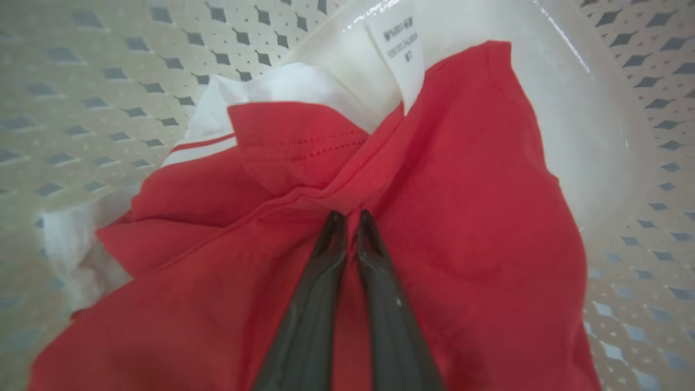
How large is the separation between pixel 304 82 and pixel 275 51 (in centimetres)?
2.2

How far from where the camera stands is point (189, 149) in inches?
5.83

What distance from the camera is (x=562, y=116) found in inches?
5.81

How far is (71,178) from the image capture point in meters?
0.110

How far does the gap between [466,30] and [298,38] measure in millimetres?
93

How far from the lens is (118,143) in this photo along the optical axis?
4.78 inches

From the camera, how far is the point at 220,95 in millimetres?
141

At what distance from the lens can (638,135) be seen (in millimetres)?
121

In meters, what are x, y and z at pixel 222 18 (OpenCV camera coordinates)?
(-0.056, -0.084, 0.114)

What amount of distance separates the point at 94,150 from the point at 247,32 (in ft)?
0.295

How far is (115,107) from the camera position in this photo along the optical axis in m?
0.109

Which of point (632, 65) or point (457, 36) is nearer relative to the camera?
point (632, 65)

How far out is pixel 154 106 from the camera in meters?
0.123

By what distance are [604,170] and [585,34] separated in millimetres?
70

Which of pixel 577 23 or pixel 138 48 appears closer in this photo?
pixel 138 48

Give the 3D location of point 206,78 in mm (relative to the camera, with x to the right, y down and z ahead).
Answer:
(-74, -66, 132)

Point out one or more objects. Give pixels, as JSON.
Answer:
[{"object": "clothing", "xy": [461, 178]}, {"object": "label", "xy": [399, 55]}]
